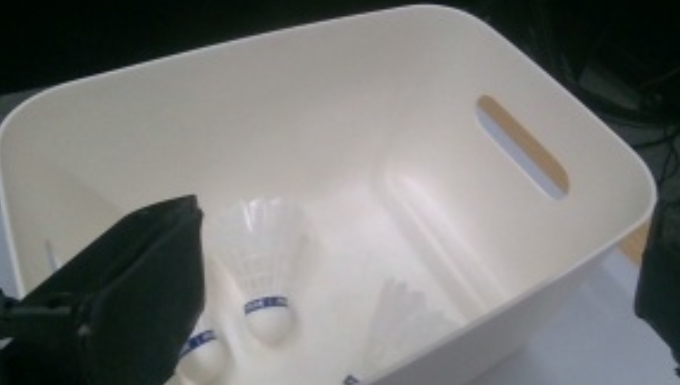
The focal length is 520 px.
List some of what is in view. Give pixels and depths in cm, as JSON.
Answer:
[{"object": "open basket", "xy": [531, 79], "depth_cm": 28.2}]

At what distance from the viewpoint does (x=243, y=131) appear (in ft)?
1.028

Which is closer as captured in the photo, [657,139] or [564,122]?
[564,122]

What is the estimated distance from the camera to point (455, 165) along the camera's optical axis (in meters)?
0.361

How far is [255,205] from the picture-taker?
0.360 metres

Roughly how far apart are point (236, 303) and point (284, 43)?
0.165 m

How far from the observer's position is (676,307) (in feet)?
0.255

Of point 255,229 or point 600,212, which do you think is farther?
point 255,229

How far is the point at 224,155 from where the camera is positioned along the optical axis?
31.9cm

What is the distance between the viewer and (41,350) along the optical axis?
6.2cm

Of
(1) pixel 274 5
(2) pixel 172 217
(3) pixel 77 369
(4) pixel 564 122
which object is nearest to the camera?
(3) pixel 77 369

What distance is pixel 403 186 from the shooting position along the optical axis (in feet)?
1.310

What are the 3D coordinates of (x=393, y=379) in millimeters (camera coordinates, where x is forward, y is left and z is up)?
(177, -19, -65)

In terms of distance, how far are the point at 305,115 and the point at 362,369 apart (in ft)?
0.527

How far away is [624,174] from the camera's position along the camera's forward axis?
0.797 ft

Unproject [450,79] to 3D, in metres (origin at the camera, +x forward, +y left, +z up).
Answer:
(0.337, -0.073, 0.074)

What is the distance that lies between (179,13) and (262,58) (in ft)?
3.436

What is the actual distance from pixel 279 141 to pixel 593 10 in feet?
4.197
